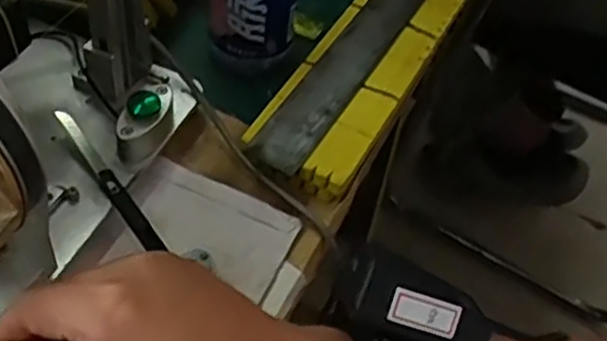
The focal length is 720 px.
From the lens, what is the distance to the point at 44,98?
51.4 centimetres

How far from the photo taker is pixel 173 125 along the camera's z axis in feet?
1.652

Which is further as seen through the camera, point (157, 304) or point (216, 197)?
point (216, 197)

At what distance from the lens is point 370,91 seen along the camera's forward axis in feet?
1.770

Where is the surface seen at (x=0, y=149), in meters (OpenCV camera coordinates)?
(-0.126, -0.009, 0.286)

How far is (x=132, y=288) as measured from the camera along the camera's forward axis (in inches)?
11.86

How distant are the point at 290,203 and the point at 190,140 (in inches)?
3.67

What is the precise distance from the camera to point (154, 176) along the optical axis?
0.487m

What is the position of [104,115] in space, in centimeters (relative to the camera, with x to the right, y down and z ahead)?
(-14.2, -3.9, 50.0)

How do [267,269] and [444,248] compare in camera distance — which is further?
[444,248]

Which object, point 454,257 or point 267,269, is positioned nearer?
point 267,269

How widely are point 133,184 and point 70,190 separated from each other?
0.042 m

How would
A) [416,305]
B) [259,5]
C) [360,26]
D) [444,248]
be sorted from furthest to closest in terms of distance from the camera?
[444,248], [360,26], [259,5], [416,305]

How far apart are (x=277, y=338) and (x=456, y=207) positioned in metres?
1.065

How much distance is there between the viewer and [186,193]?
48.3cm

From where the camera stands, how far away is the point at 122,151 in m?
0.474

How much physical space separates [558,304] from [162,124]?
903mm

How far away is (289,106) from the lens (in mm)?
516

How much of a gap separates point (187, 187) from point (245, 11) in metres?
0.140

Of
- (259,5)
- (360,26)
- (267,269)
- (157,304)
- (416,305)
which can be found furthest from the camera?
(360,26)

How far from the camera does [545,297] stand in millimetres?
1210

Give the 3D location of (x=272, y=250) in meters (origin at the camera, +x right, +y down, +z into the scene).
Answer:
(-0.020, 0.052, 0.466)

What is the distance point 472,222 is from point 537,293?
0.200 metres
